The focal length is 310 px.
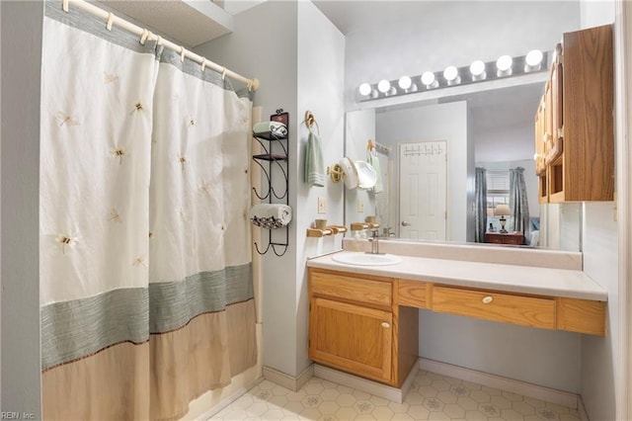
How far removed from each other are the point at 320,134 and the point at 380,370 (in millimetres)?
1545

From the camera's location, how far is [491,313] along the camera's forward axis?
1.48 meters

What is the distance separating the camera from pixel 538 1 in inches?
74.0

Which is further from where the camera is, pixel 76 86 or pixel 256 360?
pixel 256 360

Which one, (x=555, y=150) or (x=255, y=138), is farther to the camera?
(x=255, y=138)

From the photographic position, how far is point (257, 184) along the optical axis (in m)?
2.04

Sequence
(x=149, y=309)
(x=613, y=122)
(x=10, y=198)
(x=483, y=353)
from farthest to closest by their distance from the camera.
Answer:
(x=483, y=353) → (x=149, y=309) → (x=613, y=122) → (x=10, y=198)

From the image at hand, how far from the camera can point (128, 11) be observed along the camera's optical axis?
6.27ft

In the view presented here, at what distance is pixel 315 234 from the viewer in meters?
2.02

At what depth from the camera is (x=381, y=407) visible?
176 cm

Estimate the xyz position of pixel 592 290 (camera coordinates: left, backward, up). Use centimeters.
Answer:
(-118, -132, -34)

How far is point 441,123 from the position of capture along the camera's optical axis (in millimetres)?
2133

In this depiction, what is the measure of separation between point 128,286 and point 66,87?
82 centimetres

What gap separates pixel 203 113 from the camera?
1.72m

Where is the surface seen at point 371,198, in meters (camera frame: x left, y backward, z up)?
(-0.44, -2.42, 0.10)

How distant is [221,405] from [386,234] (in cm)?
152

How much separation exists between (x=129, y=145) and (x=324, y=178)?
1.11 meters

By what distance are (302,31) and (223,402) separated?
2.29m

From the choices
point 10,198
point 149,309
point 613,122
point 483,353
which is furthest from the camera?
point 483,353

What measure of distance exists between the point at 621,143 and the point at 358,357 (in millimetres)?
1573

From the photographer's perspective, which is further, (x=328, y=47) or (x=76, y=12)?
(x=328, y=47)

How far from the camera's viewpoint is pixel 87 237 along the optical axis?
1233mm

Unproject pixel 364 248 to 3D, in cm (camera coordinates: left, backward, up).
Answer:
(-37, -237, -29)
